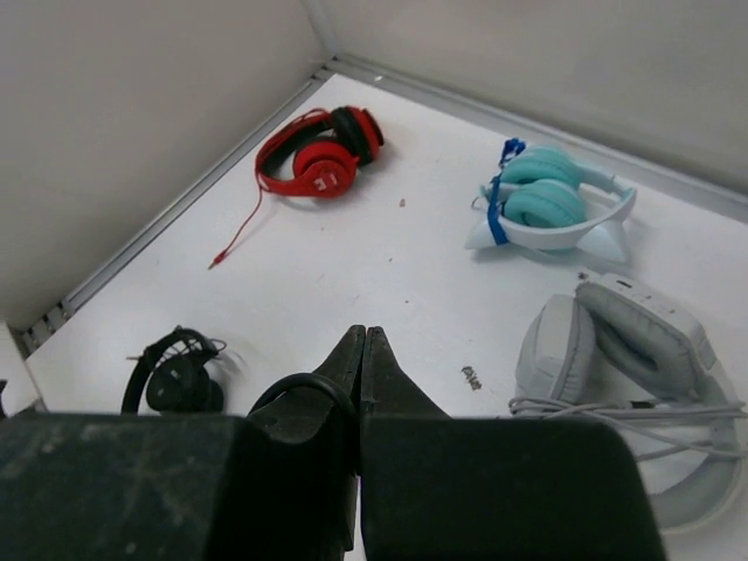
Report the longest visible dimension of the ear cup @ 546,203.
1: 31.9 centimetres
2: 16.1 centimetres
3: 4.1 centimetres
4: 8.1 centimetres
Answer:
4
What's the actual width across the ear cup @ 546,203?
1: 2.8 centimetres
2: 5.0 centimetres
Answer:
2
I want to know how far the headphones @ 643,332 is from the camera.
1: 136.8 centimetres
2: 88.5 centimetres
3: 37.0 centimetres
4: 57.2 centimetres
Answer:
3
